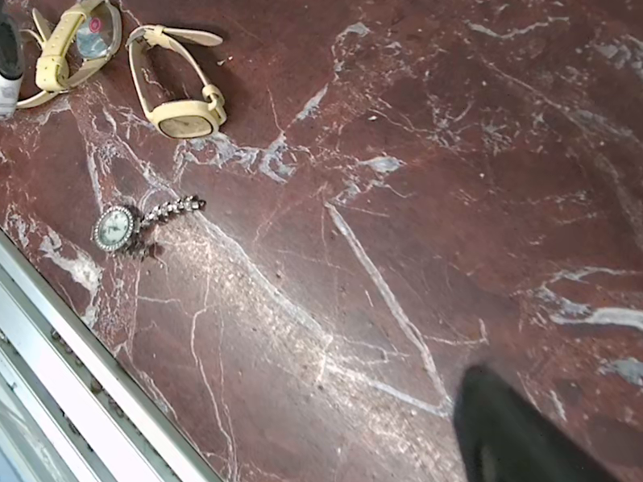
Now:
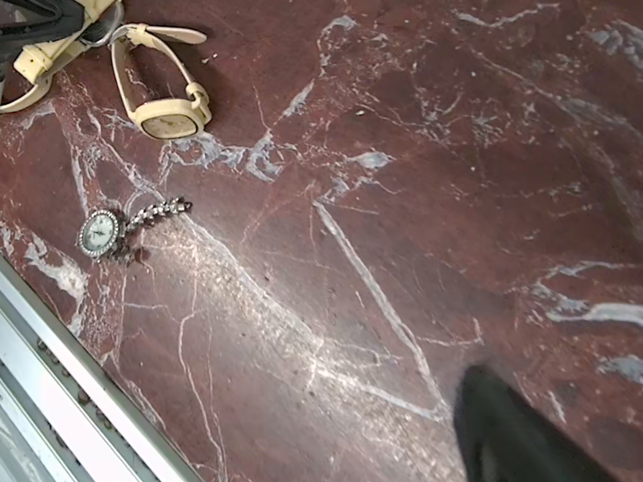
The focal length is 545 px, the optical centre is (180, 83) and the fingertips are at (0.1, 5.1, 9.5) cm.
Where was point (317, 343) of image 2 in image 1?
[327, 340]
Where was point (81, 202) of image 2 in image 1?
[96, 198]
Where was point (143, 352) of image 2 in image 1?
[155, 344]
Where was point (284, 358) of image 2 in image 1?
[293, 353]
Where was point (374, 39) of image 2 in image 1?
[387, 46]
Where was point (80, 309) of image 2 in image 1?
[94, 302]
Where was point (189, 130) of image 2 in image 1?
[204, 131]
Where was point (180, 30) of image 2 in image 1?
[197, 32]
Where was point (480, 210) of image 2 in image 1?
[488, 215]
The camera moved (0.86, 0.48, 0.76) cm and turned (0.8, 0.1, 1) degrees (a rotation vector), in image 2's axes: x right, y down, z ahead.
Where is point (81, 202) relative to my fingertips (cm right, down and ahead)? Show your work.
Same point in image 1: (96, 198)
Lens distortion: small
Without the rotation = (96, 198) rotated by (-0.8, -0.1, -1) degrees = (97, 207)
Parallax in x = 97 − 81 = 16 px
Pixels from centre = 97 − 180 = -83 px
Depth = (focal length × move right − pixels from centre × move ahead) / parallax = (545 × 0.86 − (-83) × 0.76) / 16 = (468.7 − (-63.08)) / 16 = 531.78 / 16 = 33.2 cm
Right of the camera ≈ -6.0 cm
Down from the camera ≈ 6.8 cm
From the fingertips = (right, down, depth) − fingertips = (-6.0, 6.8, 33.2) − (0.1, 5.1, 9.5) = (-6.1, 1.7, 23.7) cm
If I closed now, would that point be between the fingertips? no
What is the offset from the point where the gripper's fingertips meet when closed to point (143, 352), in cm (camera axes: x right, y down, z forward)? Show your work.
Same point in image 1: (155, 344)
Lens distortion: small
Without the rotation = (155, 344) rotated by (-0.8, -0.1, -1) degrees = (159, 354)
Parallax in x = 159 − 143 = 16 px
Pixels from centre = 159 − 180 = -21 px
Depth = (focal length × move right − pixels from centre × move ahead) / parallax = (545 × 0.86 − (-21) × 0.76) / 16 = (468.7 − (-15.96)) / 16 = 484.66 / 16 = 30.3 cm
Right of the camera ≈ -2.1 cm
Down from the camera ≈ 14.0 cm
From the fingertips = (right, down, depth) − fingertips = (-2.1, 14.0, 30.3) − (0.1, 5.1, 9.5) = (-2.2, 8.9, 20.8) cm
If I closed now, would that point be between the fingertips? no
